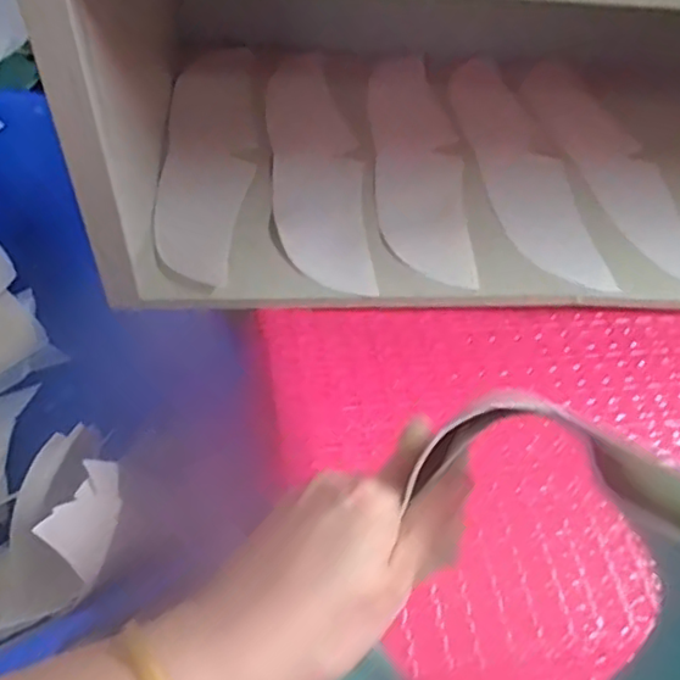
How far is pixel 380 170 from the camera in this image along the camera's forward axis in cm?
54.6

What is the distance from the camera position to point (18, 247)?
0.800 metres

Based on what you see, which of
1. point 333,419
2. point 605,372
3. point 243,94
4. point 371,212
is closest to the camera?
point 333,419

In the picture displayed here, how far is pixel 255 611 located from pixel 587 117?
51.4 centimetres

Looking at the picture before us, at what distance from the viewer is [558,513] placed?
40.3 centimetres

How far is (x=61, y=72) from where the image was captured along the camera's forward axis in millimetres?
335

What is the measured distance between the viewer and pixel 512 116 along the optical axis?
1.967 feet

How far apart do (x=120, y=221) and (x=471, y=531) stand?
10.23 inches

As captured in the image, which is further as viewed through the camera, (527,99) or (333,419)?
(527,99)

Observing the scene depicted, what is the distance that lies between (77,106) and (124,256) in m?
0.101

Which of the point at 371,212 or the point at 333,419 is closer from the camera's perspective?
the point at 333,419

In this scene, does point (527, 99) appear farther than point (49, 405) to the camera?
No

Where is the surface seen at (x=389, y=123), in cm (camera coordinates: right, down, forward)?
(3.9, -17.3, 58.0)

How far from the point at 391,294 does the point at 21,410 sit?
1.450ft

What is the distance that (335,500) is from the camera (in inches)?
10.50

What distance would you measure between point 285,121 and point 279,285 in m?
0.169

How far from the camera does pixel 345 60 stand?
0.627 meters

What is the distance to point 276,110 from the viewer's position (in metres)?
0.581

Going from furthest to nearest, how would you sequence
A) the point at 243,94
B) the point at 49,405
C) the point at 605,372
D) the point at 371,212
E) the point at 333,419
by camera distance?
the point at 49,405 → the point at 243,94 → the point at 371,212 → the point at 605,372 → the point at 333,419

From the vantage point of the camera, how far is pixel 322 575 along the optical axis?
0.246 metres

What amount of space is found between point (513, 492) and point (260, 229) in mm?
239

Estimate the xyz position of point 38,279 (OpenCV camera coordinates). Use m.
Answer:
(-0.331, -0.066, 0.798)

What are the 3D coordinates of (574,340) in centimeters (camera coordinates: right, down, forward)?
(15.5, 0.0, 48.0)
